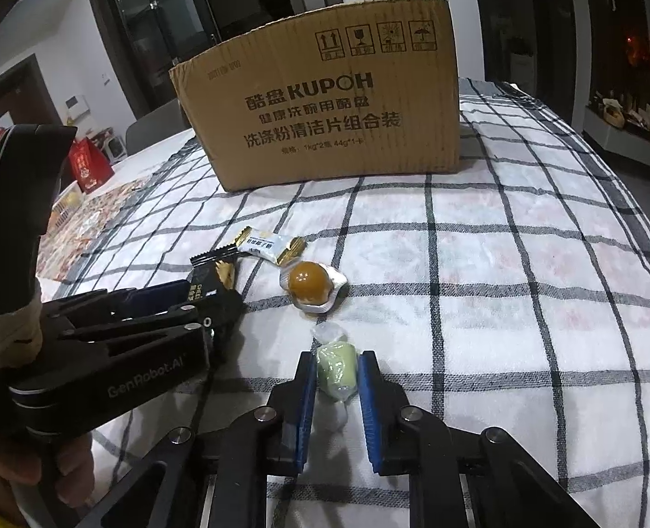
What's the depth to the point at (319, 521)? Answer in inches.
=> 3.2
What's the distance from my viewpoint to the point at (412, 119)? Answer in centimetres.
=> 19.1
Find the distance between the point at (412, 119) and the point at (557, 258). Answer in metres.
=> 0.144
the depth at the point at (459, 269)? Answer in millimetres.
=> 153
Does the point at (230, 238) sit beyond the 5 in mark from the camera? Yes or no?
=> Yes
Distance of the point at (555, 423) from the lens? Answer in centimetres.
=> 8.0
